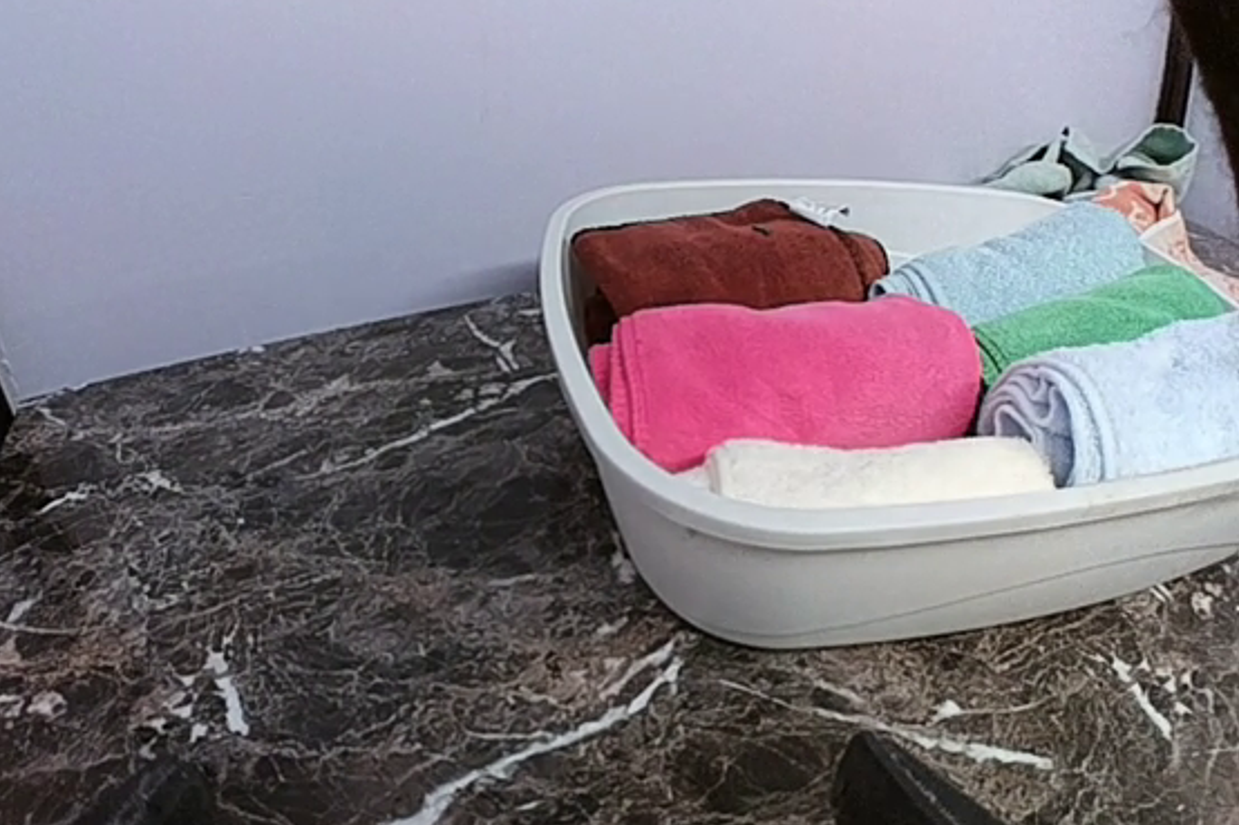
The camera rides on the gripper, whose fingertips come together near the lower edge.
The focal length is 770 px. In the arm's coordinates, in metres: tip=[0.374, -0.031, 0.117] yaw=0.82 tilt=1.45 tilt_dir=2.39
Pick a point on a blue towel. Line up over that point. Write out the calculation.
Blue towel: at (1081, 247)
Spot straight below the gripper: below the picture
Error right in the picture ≈ 0.301 m
Error up in the picture ≈ 0.267 m
Picture right, in the arm's axes = (cos(yaw), sin(yaw)) = (cos(0.82), sin(0.82)) = (0.682, 0.731)
Picture up, in the arm's axes = (-sin(yaw), cos(yaw)) = (-0.731, 0.682)
Move = error right · picture right + error up · picture up = 0.301 · (0.682, 0.731) + 0.267 · (-0.731, 0.682) = (0.010, 0.402) m
New position = tip + move = (0.374, -0.031) + (0.010, 0.402) = (0.384, 0.371) m
Length of the move = √(0.010² + 0.402²) = 0.402 m
Lined up to begin with (within 0.02 m)? 0.402 ≥ 0.02, so no
